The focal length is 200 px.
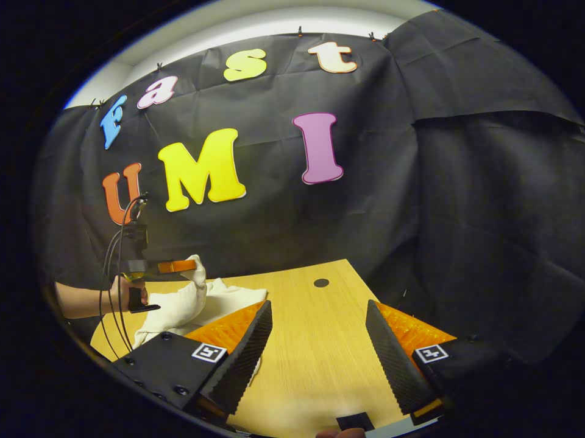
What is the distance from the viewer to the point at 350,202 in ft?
2.465

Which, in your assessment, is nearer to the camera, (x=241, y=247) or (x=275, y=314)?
(x=275, y=314)

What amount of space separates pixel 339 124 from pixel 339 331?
0.791m

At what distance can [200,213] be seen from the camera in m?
0.729

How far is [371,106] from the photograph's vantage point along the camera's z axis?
2.092ft

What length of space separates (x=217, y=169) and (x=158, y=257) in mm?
541

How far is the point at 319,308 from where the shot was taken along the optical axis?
1.685ft

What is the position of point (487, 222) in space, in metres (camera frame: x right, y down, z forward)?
(0.594, 0.008, 0.376)

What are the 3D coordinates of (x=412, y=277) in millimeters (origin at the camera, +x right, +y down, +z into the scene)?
(572, 325, 776)

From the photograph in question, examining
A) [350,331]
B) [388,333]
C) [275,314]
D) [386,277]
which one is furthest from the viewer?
[386,277]

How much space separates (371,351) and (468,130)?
79.0 centimetres

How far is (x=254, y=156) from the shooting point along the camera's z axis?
2.258 ft

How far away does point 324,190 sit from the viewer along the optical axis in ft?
2.409

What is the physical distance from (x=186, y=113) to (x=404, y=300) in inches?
58.51

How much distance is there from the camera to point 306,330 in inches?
17.05

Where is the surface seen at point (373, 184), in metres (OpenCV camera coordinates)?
(0.325, -0.164, 0.729)

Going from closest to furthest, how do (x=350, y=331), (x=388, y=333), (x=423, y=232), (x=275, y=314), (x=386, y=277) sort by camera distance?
(x=388, y=333) < (x=350, y=331) < (x=275, y=314) < (x=423, y=232) < (x=386, y=277)

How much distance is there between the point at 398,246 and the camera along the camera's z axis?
747mm

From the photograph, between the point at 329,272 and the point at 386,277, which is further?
the point at 386,277

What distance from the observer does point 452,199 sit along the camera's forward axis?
515 mm

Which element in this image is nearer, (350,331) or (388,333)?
(388,333)

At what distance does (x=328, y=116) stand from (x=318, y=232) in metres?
0.530

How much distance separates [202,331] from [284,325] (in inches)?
17.74
